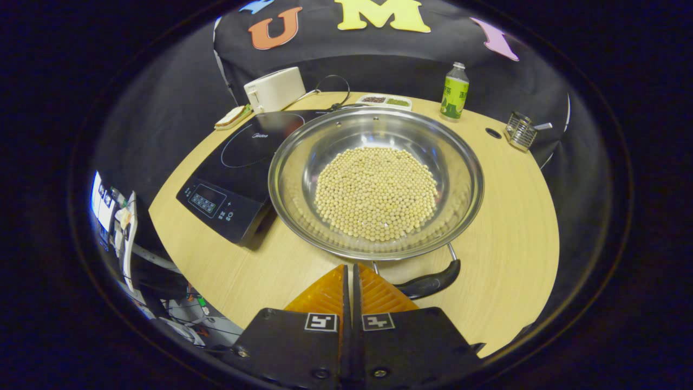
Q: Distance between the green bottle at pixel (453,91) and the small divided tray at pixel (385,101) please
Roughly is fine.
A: 215 millimeters.
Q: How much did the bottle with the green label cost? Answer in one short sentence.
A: I can't tell the bottle's price from the photo.
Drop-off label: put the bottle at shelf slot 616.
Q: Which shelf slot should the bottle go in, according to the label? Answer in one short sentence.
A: The bottle should go in shelf slot 616.
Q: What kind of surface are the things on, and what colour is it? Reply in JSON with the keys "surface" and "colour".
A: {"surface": "table", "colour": "light wood"}
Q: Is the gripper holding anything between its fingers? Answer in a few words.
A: No, nothing visible
